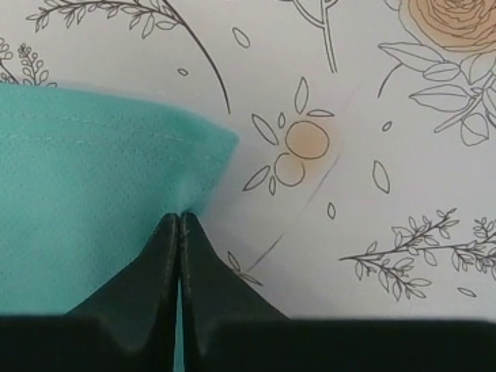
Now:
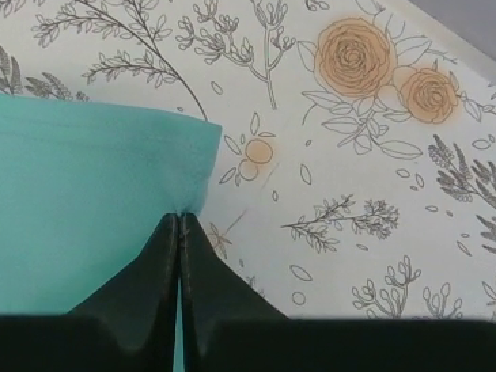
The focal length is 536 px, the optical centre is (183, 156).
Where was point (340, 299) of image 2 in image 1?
hidden
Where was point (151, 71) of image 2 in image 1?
[136, 10]
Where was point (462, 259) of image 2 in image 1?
out of view
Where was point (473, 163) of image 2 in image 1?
out of view
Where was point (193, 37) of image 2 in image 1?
out of view
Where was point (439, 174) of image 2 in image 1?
out of view
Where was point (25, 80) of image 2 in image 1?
out of view
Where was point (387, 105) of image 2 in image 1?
out of view
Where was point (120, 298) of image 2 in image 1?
on the gripper
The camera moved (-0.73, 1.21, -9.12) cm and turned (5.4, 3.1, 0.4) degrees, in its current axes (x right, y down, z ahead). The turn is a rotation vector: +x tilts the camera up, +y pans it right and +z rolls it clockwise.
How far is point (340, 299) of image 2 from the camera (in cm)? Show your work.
In image 1: hidden, so can't triangulate
Estimated depth ~ 24.4 cm
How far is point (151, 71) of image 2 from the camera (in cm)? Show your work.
In image 1: (136, 10)
Lens distortion: small
With the camera's turn undone = (136, 10) rotated by (-5.4, -3.1, -0.4) degrees = (107, 63)
Shift in x = 107 - 151 = -44 px
Pixels from centre = 107 - 183 = -76 px
Depth = (focal length * move right - pixels from centre * move ahead) / shift = (536 * (-0.73) - (-76) * (-9.12)) / (-44) = (-391.28 - 693.12) / (-44) = -1084.4 / (-44) = 24.6 cm
